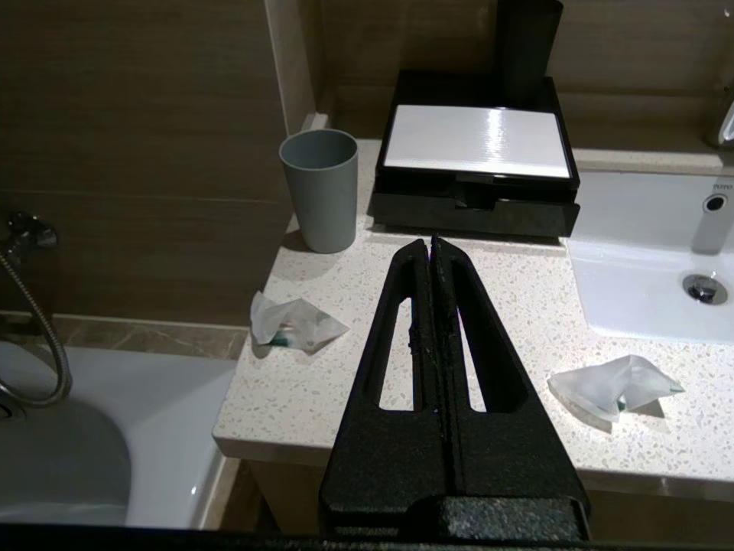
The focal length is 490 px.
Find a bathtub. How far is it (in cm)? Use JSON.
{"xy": [13, 460], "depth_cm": 86.8}
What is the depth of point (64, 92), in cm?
52.6
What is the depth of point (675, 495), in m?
0.37
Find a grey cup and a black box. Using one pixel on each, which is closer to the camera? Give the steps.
Grey cup: pixel (319, 188), depth: about 46.3 cm
Black box: pixel (473, 148), depth: about 55.4 cm
Compare the depths: 46.3 < 55.4
Answer: grey cup
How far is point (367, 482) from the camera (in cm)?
7.3
